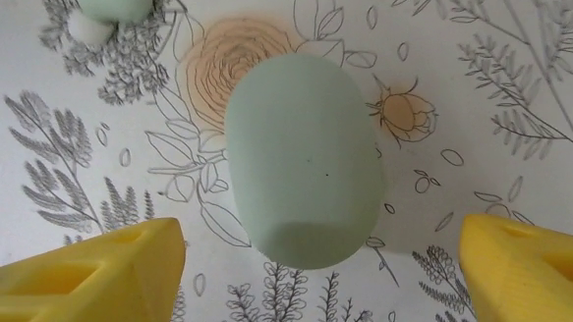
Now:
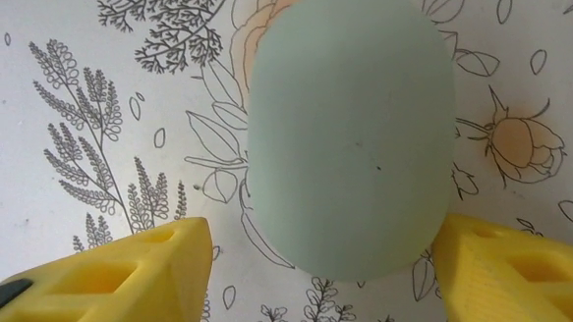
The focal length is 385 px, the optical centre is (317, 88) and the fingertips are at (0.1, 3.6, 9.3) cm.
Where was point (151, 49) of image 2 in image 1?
[112, 87]
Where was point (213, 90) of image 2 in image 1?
[166, 111]
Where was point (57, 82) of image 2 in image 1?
[32, 127]
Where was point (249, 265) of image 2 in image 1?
[212, 252]
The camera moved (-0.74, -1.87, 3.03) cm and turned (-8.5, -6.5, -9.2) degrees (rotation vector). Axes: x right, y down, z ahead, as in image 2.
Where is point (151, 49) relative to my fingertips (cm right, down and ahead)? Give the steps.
Match in image 1: (112, 87)
Lens distortion: small
With the camera's turn undone = (112, 87) rotated by (8.5, 6.5, 9.2) degrees = (169, 3)
Disparity in y = 3 - 49 = -46 px
Pixels from centre = 3 - 88 = -85 px
Depth = (focal length * move down - pixels from centre * move ahead) / disparity = (385 * (-1.87) - (-85) * 3.03) / (-46) = (-719.95 - (-257.55)) / (-46) = -462.4 / (-46) = 10.1 cm
Right of the camera = (x - centre x) * depth / focal length = (151 - 317) * 10.1 / 385 = -4.4 cm
Down from the camera = (y - centre y) * depth / focal length = (49 - 88) * 10.1 / 385 = -1.0 cm
From the fingertips = (right, down, depth) - fingertips = (-4.4, -1.0, 10.1) - (0.1, 3.6, 9.3) = (-4.5, -4.6, 0.8) cm
Between the fingers? no
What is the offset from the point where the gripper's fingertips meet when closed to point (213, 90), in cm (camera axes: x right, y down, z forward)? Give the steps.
Match in image 1: (166, 111)
Lens distortion: small
With the camera's turn undone = (166, 111) rotated by (8.5, 6.5, 9.2) degrees = (216, 34)
Disparity in y = 34 - 90 = -56 px
Pixels from centre = 34 - 88 = -54 px
Depth = (focal length * move down - pixels from centre * move ahead) / disparity = (385 * (-1.87) - (-54) * 3.03) / (-56) = (-719.95 - (-163.62)) / (-56) = -556.33 / (-56) = 9.9 cm
Right of the camera = (x - centre x) * depth / focal length = (213 - 317) * 9.9 / 385 = -2.7 cm
Down from the camera = (y - centre y) * depth / focal length = (90 - 88) * 9.9 / 385 = 0.1 cm
From the fingertips = (right, down, depth) - fingertips = (-2.7, 0.1, 9.9) - (0.1, 3.6, 9.3) = (-2.8, -3.5, 0.6) cm
Between the fingers? no
